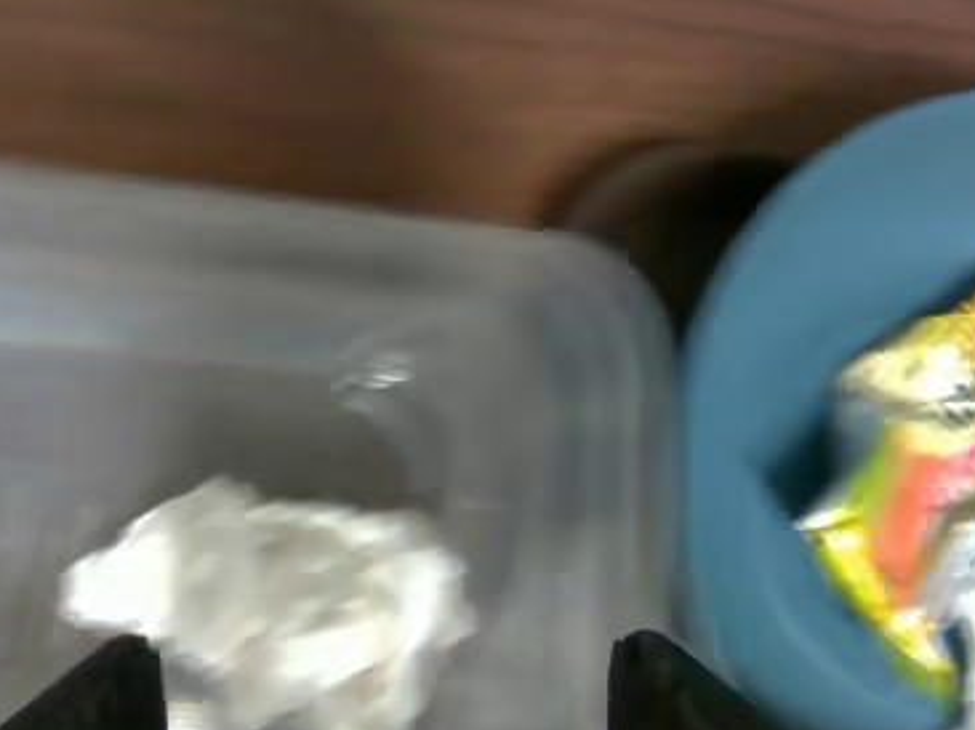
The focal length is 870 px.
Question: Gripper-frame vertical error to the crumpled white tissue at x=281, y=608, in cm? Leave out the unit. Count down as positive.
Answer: 4.8

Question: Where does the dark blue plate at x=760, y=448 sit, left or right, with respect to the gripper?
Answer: right

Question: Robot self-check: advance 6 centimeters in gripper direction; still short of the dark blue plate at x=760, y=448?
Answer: Yep

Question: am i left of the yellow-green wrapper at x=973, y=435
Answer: Yep

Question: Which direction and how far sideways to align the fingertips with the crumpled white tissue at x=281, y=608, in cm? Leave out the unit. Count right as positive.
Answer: -1.9

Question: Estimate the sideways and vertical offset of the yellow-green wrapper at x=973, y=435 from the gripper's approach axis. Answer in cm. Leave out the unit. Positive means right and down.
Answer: [15.8, 4.3]

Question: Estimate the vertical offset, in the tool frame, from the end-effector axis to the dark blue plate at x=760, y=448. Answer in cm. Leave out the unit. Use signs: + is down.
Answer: 5.0

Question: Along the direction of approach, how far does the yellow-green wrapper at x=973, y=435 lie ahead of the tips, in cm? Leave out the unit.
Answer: 12.7

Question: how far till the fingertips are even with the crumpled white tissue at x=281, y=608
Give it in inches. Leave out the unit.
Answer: 2.6

